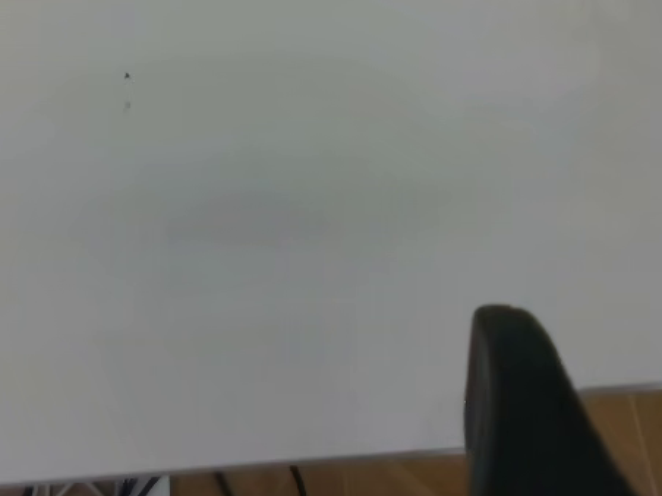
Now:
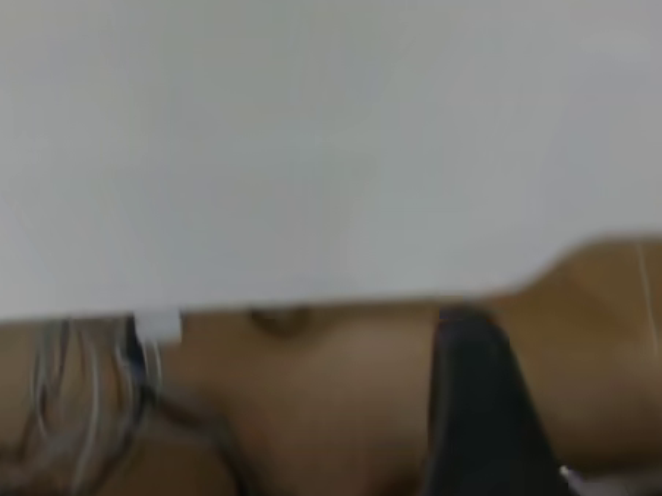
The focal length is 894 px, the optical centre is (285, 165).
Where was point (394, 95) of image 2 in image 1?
[375, 256]
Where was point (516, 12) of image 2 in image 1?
[484, 179]
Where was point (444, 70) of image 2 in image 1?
[421, 232]
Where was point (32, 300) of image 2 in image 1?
[19, 465]
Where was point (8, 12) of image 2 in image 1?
[13, 187]
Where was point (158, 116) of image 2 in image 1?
[151, 279]
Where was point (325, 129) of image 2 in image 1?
[311, 288]
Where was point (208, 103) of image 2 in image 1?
[199, 266]
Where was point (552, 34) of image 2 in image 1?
[520, 198]
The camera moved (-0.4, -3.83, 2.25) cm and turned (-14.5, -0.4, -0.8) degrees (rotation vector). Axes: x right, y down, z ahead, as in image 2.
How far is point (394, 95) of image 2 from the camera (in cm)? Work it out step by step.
Same point in image 1: (375, 256)
Lens distortion: small
Without the rotation = (375, 256) rotated by (14.5, 0.4, 0.8) degrees = (382, 30)
Disparity in y = 30 - 95 = -65 px
Pixels from centre = 30 - 165 = -135 px
Depth = (focal length · move down - pixels from centre · move ahead) / disparity = (894 · (-3.83) - (-135) · 2.25) / (-65) = (-3424.02 - (-303.75)) / (-65) = -3120.27 / (-65) = 48.0 cm
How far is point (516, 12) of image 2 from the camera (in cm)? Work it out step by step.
Same point in image 1: (484, 179)
Lens distortion: small
Without the rotation = (484, 179) rotated by (14.5, 0.4, 0.8) degrees = (498, -49)
Disparity in y = -49 - 12 = -61 px
Pixels from centre = -49 - 165 = -214 px
Depth = (focal length · move down - pixels from centre · move ahead) / disparity = (894 · (-3.83) - (-214) · 2.25) / (-61) = (-3424.02 - (-481.5)) / (-61) = -2942.52 / (-61) = 48.2 cm
